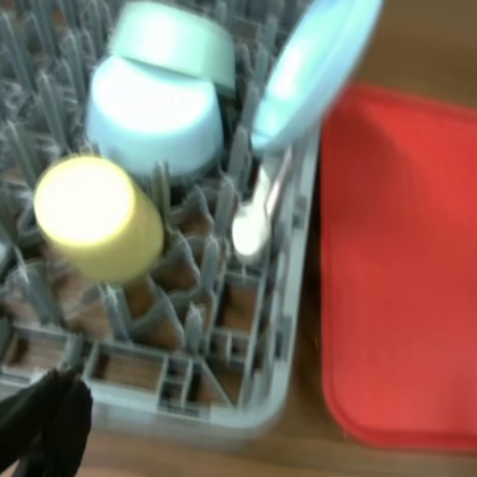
forward gap from fingertips along the gripper's axis to the yellow cup near (100, 220): 16 cm
the yellow cup near (100, 220) lateral offset from the gripper axis: Left: 11 cm
